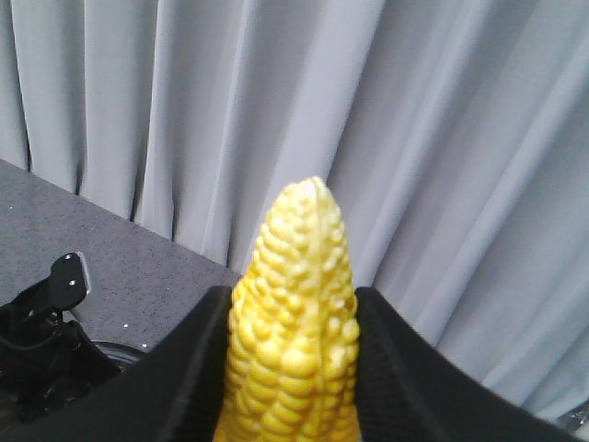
Query: Which is farther away in this picture, the spot at (374, 276) or the spot at (46, 339)?
Result: The spot at (374, 276)
Query: what is distance of the spot at (444, 78) to the camera
Result: 53.7 centimeters
Query: Estimate depth: the spot at (242, 223).
Result: 77.0 centimeters
Query: Q: distance between the spot at (337, 306) and the spot at (374, 276)?
Result: 61.4 centimeters
Query: 18 centimeters: is the spot at (337, 306) farther than that from the camera?
Result: No
Query: does the spot at (422, 326) sit further than 34 centimeters away from the lens
Result: Yes
